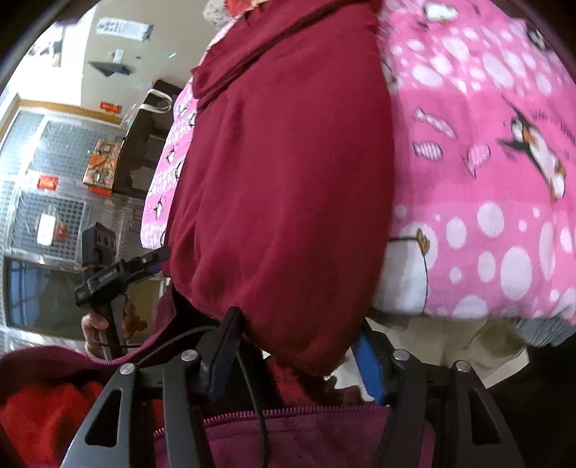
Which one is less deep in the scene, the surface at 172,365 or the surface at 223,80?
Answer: surface at 172,365
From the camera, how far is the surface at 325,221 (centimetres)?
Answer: 9.7
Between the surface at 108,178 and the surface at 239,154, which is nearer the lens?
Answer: surface at 239,154
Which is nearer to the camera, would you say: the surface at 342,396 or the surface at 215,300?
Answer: surface at 215,300
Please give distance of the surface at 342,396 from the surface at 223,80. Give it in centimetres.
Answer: 48.1
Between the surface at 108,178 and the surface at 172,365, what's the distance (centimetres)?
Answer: 235.4
